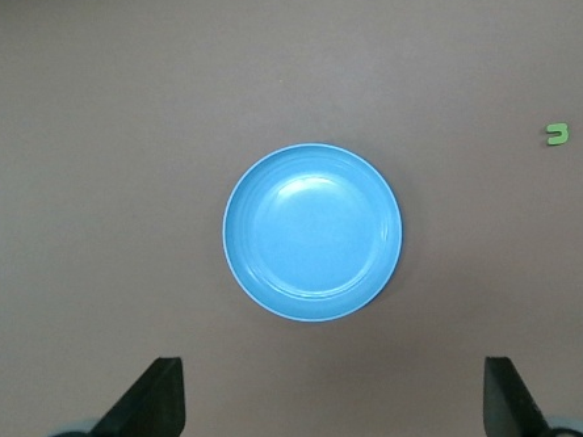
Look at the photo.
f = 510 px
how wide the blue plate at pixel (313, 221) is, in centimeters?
19.9cm wide.
